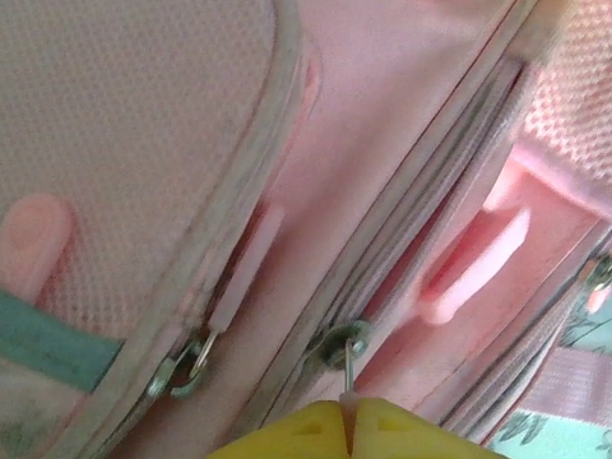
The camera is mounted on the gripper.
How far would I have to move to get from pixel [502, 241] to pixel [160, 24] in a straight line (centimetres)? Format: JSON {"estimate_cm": 10.3}
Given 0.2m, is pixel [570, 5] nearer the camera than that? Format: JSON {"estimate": true}
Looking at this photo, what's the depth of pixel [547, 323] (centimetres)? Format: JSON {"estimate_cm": 15.0}
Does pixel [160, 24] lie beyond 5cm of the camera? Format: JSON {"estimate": true}
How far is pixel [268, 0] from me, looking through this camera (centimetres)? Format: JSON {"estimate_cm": 12.1}
